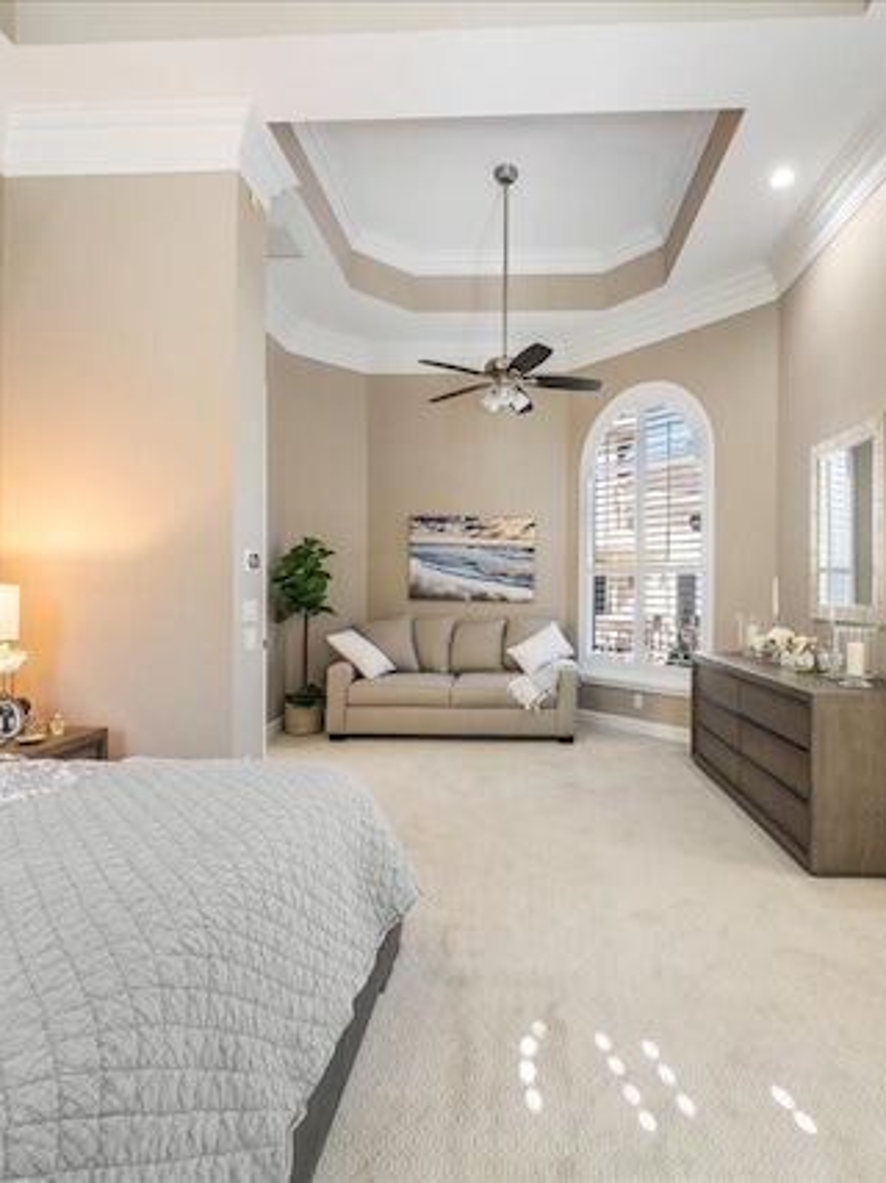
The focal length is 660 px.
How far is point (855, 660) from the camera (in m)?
3.043
